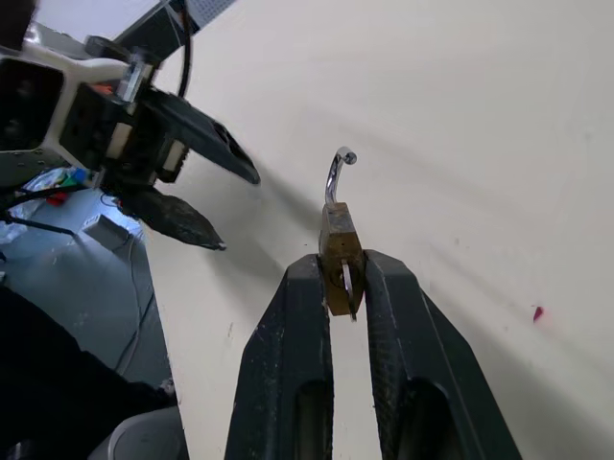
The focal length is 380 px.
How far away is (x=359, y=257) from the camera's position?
9.4cm

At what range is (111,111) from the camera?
16.9cm

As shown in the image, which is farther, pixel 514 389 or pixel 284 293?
pixel 514 389

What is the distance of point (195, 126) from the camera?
16.9 centimetres

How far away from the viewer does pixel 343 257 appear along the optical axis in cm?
9.4

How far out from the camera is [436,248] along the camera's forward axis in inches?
6.49

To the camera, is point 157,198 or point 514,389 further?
point 157,198

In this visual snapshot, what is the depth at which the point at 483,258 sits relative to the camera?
0.153 meters

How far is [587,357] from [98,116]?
21.1 cm

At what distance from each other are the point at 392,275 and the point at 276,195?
0.169 meters

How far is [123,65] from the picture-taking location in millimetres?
195

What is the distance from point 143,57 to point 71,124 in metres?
0.046

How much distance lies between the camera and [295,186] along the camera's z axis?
238mm

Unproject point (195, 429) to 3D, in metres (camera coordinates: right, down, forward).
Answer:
(-0.049, 0.093, 0.173)

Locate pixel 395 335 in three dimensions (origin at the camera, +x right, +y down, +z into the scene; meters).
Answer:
(0.017, 0.019, 0.066)

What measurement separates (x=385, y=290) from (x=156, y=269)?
219 millimetres

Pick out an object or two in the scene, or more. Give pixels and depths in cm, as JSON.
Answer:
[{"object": "brass padlock", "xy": [340, 247], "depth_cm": 9.5}]

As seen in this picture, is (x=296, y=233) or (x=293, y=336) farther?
(x=296, y=233)
